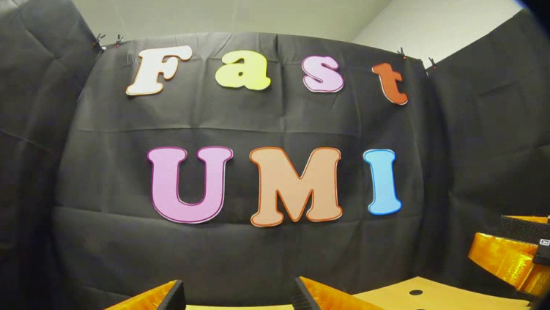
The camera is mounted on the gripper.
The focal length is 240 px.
farther from camera: the spot at x=365, y=28 than the spot at x=409, y=245?
A) Yes
B) No
-> A
Estimate, in the real 3D scene, the distance from the spot at x=171, y=76 to the spot at x=202, y=75.
A) 13.8 cm
B) 7.6 cm
C) 24.9 cm
-> A
Need depth of the spot at x=202, y=75 from the camera.
A) 87.9 cm
B) 28.1 cm
C) 60.1 cm
D) 41.1 cm
-> A
Please determine how far apart the spot at x=217, y=303 and the spot at x=213, y=274 are.
A) 13.3 cm
B) 29.2 cm
-> A
How far is the spot at x=409, y=245 to the spot at x=365, y=28?
A) 1382.0 cm
B) 233.6 cm
C) 764.1 cm
D) 422.5 cm
-> B
